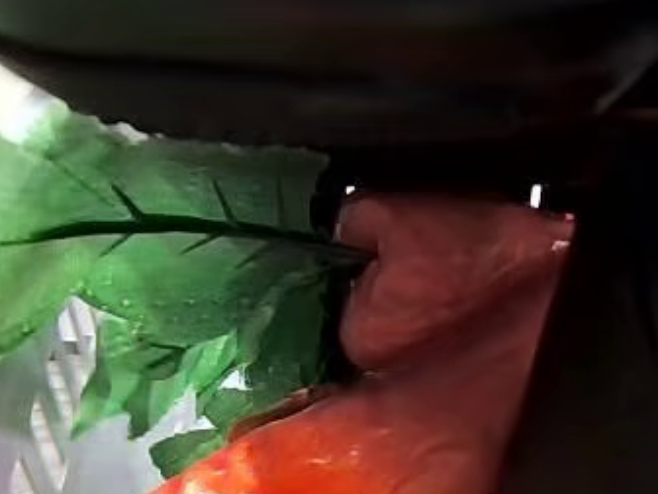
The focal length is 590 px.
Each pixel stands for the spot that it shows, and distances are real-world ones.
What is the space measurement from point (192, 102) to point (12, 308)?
0.179 feet

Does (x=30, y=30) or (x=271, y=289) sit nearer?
(x=30, y=30)

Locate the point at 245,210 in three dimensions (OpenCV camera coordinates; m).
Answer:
(-0.012, -0.005, 0.092)

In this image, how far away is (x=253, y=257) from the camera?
0.313 feet

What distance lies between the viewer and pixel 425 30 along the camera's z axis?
0.050 m

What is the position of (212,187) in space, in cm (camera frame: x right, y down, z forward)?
(-1.6, -0.8, 9.1)

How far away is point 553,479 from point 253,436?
4.1cm

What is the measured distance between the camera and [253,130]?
0.069 m

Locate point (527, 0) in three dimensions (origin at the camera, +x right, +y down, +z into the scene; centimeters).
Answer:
(1.5, -1.8, 4.6)

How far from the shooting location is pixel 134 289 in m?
0.101

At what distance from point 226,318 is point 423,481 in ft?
0.143

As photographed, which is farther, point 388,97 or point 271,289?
point 271,289

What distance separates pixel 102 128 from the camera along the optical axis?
89 millimetres

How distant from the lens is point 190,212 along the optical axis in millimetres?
94

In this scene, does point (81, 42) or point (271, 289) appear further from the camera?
point (271, 289)

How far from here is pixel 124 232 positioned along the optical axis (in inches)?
3.82

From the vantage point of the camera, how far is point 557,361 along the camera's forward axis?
6.2cm

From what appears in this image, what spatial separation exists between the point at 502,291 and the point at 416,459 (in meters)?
0.025

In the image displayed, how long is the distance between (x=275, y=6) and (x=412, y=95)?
0.014 m

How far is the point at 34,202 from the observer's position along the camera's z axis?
95 mm
